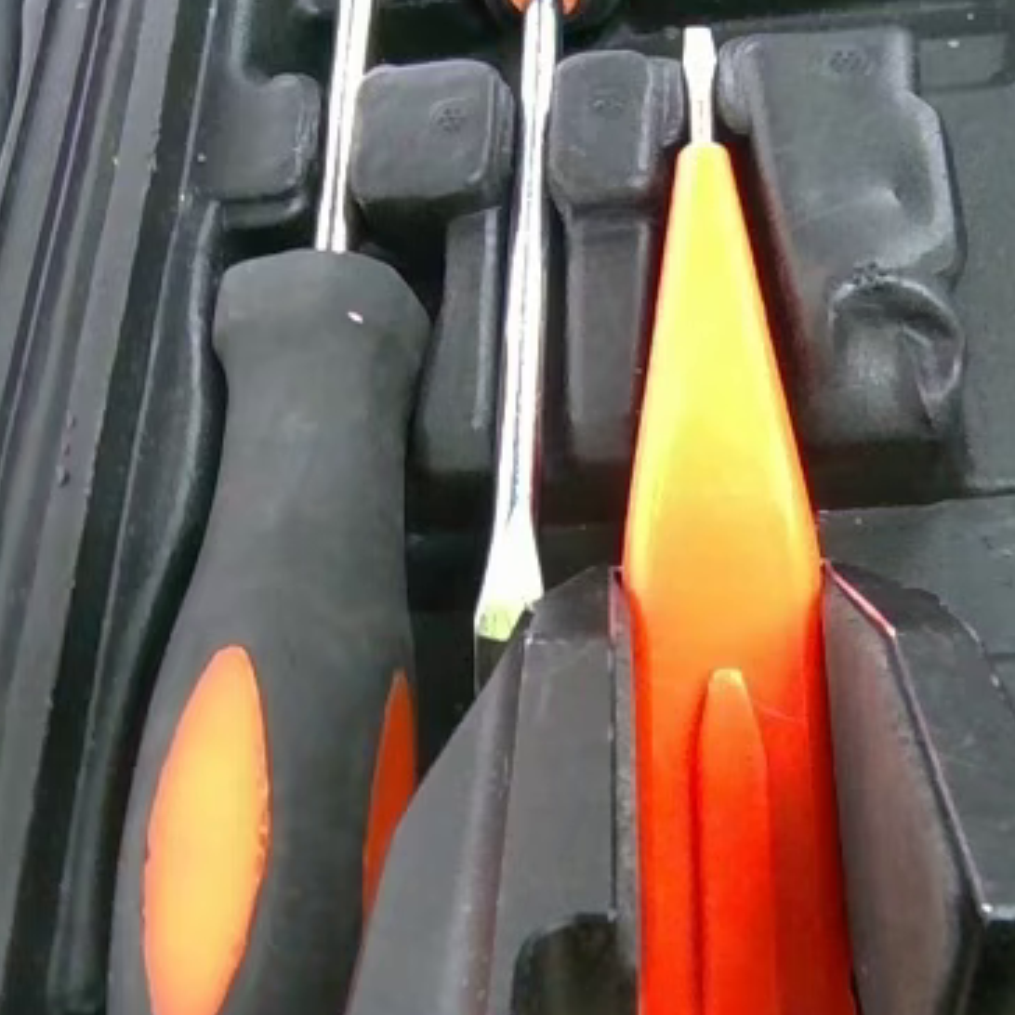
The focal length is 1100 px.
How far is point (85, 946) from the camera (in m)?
0.094
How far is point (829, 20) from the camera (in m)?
0.143
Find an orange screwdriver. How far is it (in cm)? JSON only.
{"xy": [745, 996], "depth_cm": 7.8}
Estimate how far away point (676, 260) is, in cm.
10.7
